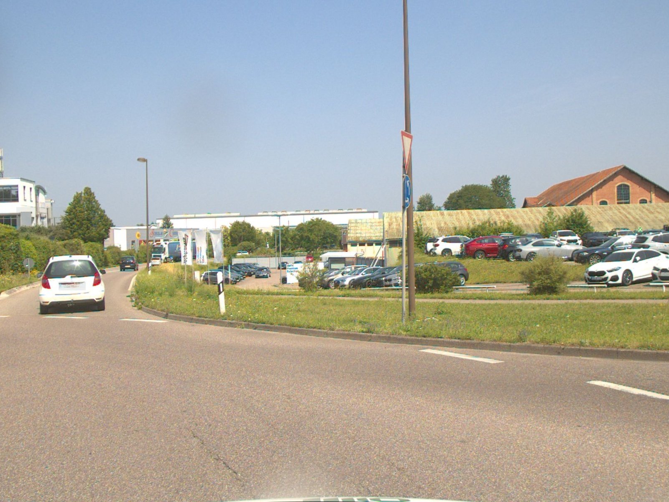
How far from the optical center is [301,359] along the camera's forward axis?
9.73 meters

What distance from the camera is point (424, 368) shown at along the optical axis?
8.81 metres

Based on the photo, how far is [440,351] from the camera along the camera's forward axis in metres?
10.2

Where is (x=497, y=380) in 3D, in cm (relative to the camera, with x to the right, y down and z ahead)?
(191, 144, 796)

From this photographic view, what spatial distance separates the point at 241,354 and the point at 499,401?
4705mm

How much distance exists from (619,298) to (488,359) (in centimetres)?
1331

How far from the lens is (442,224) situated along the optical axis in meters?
78.6

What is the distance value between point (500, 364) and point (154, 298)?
13612 mm

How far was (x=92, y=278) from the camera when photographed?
18482mm

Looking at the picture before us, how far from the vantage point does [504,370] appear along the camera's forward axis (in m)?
8.52

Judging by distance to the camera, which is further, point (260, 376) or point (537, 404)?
point (260, 376)

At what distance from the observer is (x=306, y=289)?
1177 inches

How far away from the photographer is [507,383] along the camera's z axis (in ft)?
25.7

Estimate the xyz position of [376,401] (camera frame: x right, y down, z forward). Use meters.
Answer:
(0.43, 1.47, 6.90)

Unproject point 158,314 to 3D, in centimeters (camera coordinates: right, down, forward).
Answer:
(-468, 160, 1782)

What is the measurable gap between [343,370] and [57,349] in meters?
5.65

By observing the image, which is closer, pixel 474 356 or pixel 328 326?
pixel 474 356

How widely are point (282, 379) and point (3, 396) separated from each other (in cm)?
319

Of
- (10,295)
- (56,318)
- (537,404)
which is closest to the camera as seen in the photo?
(537,404)

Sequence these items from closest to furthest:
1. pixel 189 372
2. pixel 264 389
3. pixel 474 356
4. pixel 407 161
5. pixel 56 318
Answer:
pixel 264 389 < pixel 189 372 < pixel 474 356 < pixel 407 161 < pixel 56 318

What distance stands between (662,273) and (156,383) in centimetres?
2452

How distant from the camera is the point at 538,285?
23.4 m

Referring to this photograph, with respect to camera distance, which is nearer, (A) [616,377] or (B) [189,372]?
(A) [616,377]
